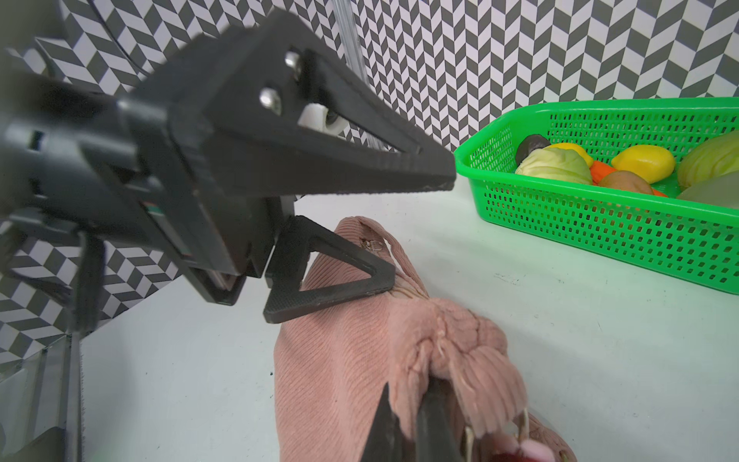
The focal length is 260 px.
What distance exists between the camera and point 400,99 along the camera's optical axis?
0.65 meters

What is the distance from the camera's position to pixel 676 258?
0.793 ft

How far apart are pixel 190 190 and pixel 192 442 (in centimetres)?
31.1

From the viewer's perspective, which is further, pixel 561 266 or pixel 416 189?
pixel 561 266

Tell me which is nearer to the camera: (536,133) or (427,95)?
(536,133)

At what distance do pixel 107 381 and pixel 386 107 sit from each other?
0.49m

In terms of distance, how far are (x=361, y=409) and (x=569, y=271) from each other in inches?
11.39

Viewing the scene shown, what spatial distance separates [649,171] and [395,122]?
1.403 ft

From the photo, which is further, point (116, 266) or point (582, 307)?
point (116, 266)

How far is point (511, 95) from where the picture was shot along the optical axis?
1.554 feet

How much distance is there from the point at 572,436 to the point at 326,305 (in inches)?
7.94

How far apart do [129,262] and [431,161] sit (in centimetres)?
60.8

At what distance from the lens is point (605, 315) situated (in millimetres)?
248

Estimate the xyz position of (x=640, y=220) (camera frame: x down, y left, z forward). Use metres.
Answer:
(-0.016, -0.242, 0.242)

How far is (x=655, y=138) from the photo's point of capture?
0.35 metres

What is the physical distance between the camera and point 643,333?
0.753 ft

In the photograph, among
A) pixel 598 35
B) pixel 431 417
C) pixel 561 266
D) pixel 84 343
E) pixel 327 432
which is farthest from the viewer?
pixel 84 343

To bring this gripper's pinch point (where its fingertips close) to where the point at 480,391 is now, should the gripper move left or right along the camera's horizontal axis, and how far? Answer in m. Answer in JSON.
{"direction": "right", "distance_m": 0.022}

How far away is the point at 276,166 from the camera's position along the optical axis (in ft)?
0.21

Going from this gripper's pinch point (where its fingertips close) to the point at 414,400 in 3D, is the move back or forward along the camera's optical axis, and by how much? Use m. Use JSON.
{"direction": "back", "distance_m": 0.026}

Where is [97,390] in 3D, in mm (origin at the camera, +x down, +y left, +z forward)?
(181, 365, 330)

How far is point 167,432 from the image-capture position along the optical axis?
0.880 feet

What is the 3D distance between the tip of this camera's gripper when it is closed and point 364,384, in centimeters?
3.0

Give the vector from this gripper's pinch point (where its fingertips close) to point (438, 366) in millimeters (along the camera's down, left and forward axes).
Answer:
(-17, -11, -20)

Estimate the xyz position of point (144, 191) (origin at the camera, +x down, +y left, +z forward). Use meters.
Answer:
(-0.011, 0.061, 0.066)

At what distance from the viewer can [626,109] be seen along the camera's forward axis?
36.2 cm

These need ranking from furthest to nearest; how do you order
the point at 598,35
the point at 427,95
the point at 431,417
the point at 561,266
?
the point at 427,95 > the point at 598,35 > the point at 561,266 > the point at 431,417
